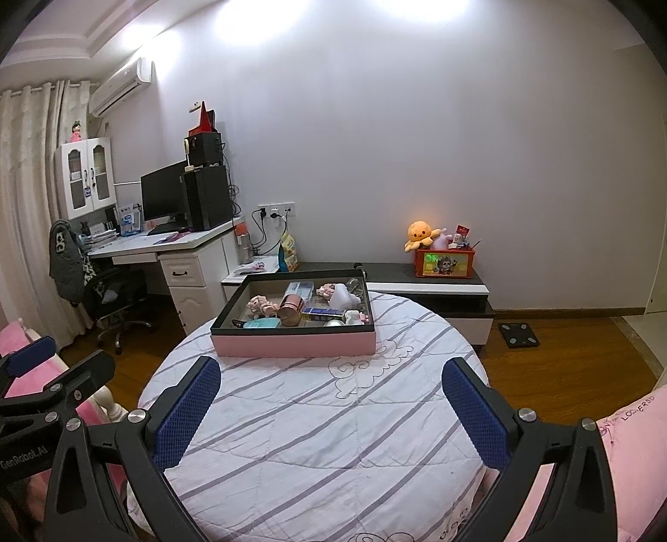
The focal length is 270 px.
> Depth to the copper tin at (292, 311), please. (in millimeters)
497 millimeters
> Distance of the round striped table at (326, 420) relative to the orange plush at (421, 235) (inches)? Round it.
48 inches
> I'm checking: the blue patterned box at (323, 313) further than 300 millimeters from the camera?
Yes
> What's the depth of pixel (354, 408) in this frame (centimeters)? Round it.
32 centimeters
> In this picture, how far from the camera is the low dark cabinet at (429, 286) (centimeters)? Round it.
130 centimeters
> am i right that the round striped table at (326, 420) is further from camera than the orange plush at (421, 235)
No
